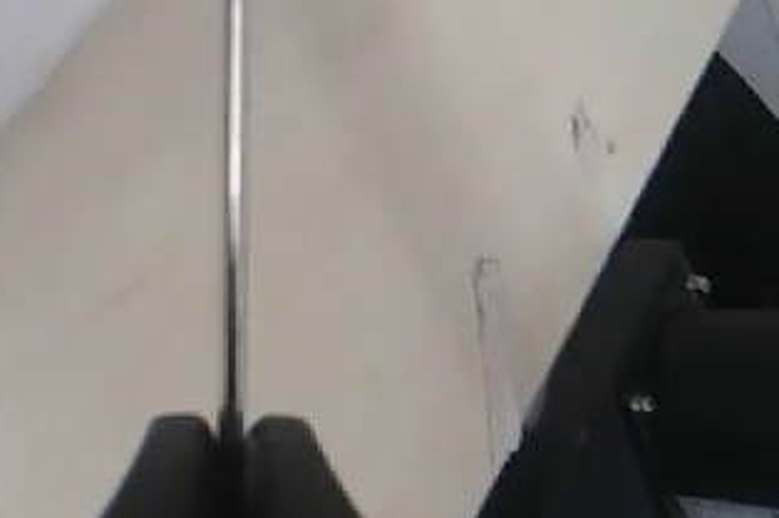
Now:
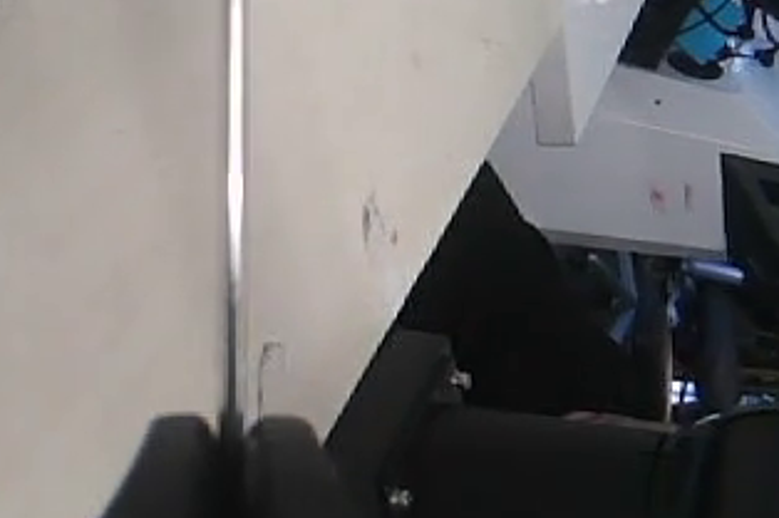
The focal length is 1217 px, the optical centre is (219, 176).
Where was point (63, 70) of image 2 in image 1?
[234, 10]
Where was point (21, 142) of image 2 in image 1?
[201, 81]
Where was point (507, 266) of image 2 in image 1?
[766, 179]
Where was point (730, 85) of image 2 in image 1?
out of view
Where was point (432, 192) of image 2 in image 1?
[650, 98]
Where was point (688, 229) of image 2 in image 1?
out of view
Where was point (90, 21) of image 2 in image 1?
out of view
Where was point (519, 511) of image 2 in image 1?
[771, 406]
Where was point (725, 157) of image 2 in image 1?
out of view
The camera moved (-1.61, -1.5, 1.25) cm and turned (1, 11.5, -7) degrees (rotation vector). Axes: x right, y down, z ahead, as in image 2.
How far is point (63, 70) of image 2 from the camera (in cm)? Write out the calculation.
In image 1: (234, 10)
Lens distortion: small
Without the rotation = (234, 10) rotated by (-1, -11.5, 7) degrees = (7, 17)
Disparity in x = 7 - 63 = -56 px
Pixels from centre = 7 - 219 = -212 px
Depth = (focal length * move right - pixels from centre * move ahead) / disparity = (1217 * (-1.61) - (-212) * 1.25) / (-56) = (-1959.37 - (-265)) / (-56) = -1694.37 / (-56) = 30.3 cm
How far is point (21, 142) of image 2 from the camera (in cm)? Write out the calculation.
In image 1: (201, 81)
Lens distortion: small
Without the rotation = (201, 81) rotated by (-1, -11.5, 7) degrees = (-36, 84)
Disparity in y = 84 - 142 = -58 px
Pixels from centre = 84 - 176 = -92 px
Depth = (focal length * move down - pixels from centre * move ahead) / disparity = (1217 * (-1.5) - (-92) * 1.25) / (-58) = (-1825.5 - (-115)) / (-58) = -1710.5 / (-58) = 29.5 cm
